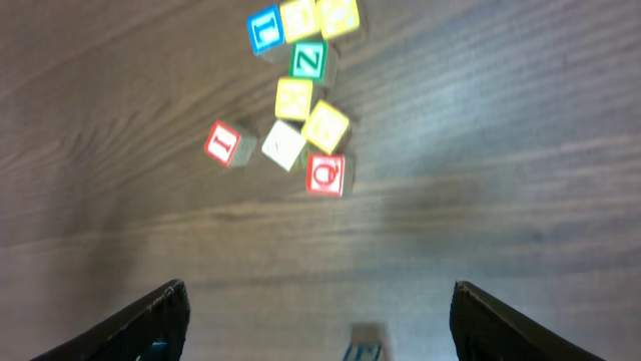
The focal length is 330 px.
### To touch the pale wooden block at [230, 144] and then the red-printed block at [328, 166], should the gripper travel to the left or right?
right

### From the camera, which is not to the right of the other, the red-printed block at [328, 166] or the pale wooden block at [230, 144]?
the pale wooden block

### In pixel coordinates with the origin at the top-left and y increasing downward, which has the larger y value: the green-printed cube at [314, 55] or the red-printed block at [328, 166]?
the red-printed block

